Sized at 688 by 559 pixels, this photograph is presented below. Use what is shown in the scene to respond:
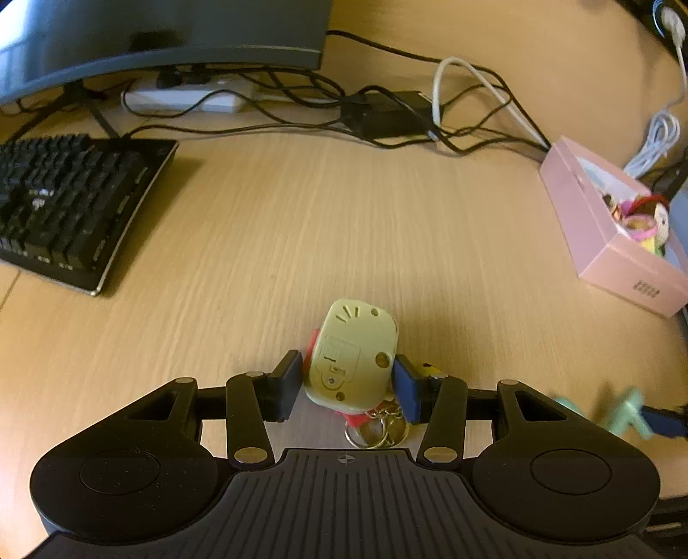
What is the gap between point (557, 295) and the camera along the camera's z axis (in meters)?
0.236

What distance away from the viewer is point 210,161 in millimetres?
253

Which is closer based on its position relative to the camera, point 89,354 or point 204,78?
point 89,354

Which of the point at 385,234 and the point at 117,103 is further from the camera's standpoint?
the point at 117,103

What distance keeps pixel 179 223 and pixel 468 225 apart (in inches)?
9.16

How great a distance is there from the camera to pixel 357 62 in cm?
30.6

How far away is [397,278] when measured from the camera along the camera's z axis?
21.4 centimetres

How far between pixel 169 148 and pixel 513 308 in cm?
28.4

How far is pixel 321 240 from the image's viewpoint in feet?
0.727

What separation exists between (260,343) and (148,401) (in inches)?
3.85

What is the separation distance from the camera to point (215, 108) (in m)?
0.290

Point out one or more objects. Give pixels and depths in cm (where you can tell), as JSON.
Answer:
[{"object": "pale yellow keychain toy", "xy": [353, 352], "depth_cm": 13.8}, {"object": "white power strip", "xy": [185, 99], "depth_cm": 28.1}, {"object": "open pink box", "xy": [602, 240], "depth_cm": 22.6}, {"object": "wooden desk", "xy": [344, 224], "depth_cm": 23.4}, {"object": "monitor", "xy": [163, 38], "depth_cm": 16.9}, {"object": "black keyboard", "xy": [64, 206]}]

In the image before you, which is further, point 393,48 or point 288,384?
point 393,48

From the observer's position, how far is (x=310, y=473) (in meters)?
0.055

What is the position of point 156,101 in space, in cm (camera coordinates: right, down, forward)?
(-21.9, -21.0, 27.6)

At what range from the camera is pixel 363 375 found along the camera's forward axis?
134 millimetres

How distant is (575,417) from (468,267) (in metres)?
0.178

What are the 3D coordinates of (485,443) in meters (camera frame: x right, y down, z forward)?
(0.077, 0.089, 0.153)
